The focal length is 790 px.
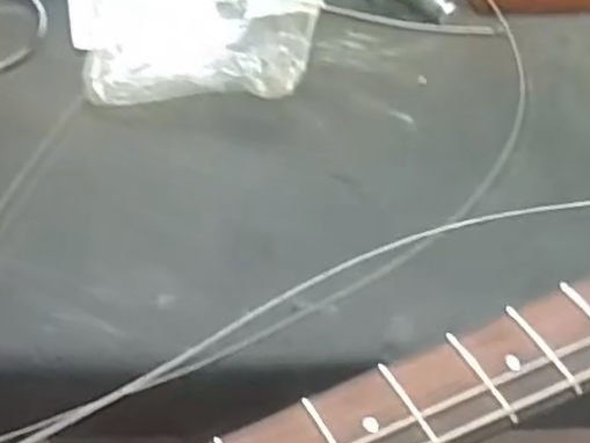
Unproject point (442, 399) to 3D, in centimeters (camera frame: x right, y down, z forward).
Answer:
(6.1, 7.5, 32.8)

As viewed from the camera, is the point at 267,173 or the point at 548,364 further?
the point at 267,173

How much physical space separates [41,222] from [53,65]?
5.43 inches

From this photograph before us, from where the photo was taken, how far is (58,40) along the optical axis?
1.759 feet

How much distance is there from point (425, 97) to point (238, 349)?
9.75 inches

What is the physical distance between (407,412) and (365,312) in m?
0.092

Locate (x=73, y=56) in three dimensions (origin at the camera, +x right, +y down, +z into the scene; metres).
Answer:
(-0.147, -0.108, 0.530)

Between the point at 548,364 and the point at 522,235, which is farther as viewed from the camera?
the point at 522,235

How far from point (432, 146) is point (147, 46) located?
0.650ft

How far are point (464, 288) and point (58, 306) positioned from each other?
0.701ft

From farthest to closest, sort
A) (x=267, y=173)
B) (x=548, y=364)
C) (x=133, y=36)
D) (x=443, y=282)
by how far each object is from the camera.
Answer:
(x=133, y=36)
(x=267, y=173)
(x=443, y=282)
(x=548, y=364)

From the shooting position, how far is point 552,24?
63.6 centimetres

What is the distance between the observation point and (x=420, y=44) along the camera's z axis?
595mm

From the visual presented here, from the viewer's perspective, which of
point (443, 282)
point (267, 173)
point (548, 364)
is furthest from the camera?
point (267, 173)

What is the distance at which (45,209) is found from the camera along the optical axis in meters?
0.435

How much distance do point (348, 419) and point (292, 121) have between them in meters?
0.245

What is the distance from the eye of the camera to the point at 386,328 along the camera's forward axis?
40.3cm

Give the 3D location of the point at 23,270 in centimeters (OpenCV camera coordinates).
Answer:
(-14.1, 2.6, 40.2)

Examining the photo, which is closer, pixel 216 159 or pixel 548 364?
pixel 548 364

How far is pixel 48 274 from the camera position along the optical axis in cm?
40.4

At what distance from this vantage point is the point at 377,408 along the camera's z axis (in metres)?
0.323

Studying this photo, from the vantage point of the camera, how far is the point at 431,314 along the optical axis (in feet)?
1.361

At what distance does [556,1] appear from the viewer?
0.640 meters
